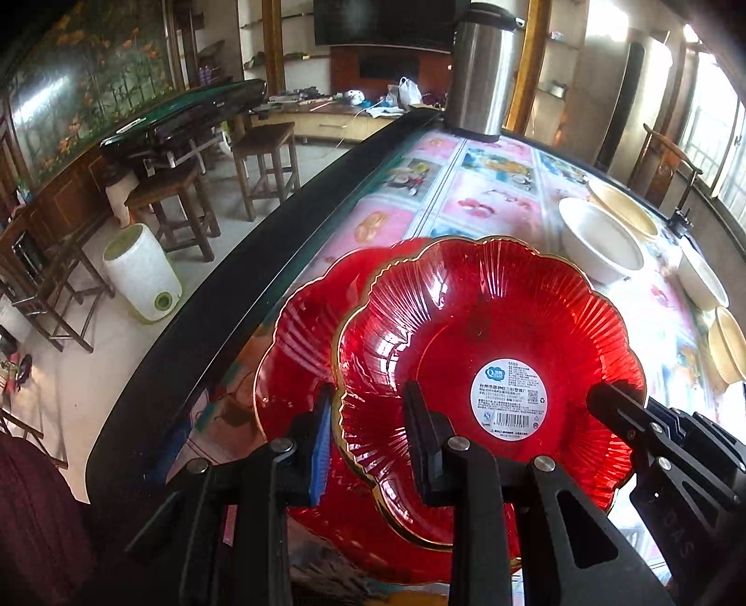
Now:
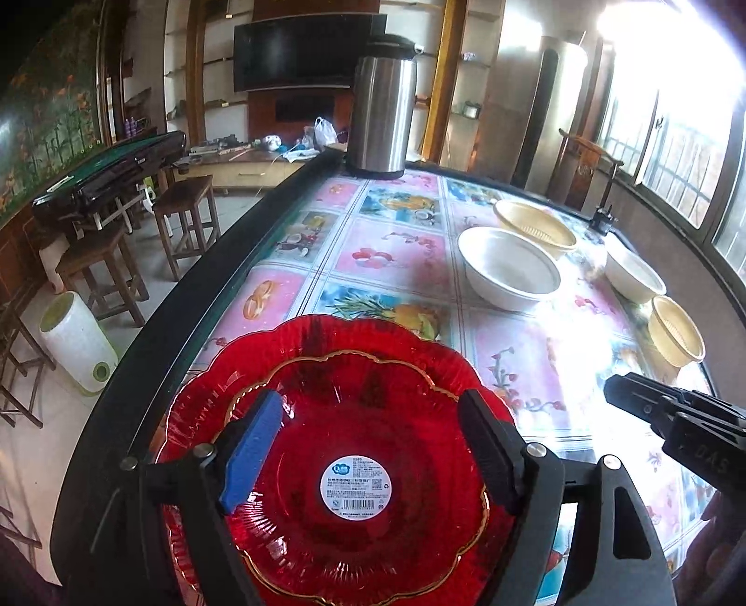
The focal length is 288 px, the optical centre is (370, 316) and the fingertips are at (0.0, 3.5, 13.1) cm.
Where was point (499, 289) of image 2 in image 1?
[593, 256]
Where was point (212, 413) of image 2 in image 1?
[329, 321]
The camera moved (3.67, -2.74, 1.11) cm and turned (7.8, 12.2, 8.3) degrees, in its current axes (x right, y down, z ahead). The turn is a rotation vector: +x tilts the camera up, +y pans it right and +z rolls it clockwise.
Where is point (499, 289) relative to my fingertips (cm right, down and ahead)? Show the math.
Match in image 1: (593, 256)
Lens distortion: too large to triangulate
Depth by eye: about 24.6 cm
Right of the camera: about 11.9 cm
Down from the camera: about -2.5 cm
Offset = (right, down, depth) - fingertips = (11.9, -2.5, 24.6) - (0.0, 3.5, 13.1) = (11.9, -6.0, 11.5) cm
Would closing now pinch that exact spot? no
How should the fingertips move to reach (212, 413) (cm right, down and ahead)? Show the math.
Match in image 1: (329, 321)
Lens distortion: too large to triangulate
Depth by eye: about 14.5 cm
Right of the camera: about -9.3 cm
Down from the camera: about 5.7 cm
Offset = (right, down, depth) - fingertips = (-9.3, 5.7, 14.5) - (0.0, 3.5, 13.1) = (-9.3, 2.2, 1.4) cm
Would closing now pinch that exact spot? no
